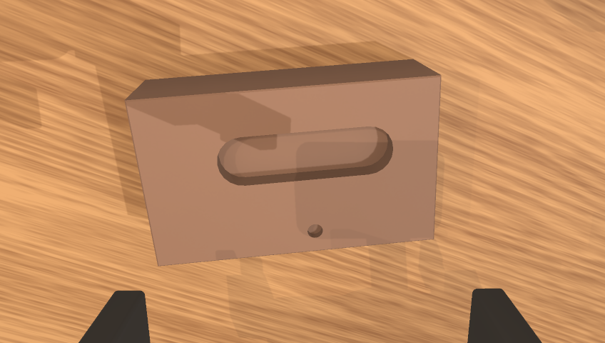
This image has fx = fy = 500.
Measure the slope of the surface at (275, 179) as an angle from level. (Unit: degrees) ~90 deg
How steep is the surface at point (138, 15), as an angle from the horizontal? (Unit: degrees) ~0 deg
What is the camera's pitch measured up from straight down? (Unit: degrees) ~23 deg
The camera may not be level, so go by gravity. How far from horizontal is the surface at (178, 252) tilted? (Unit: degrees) ~0 deg
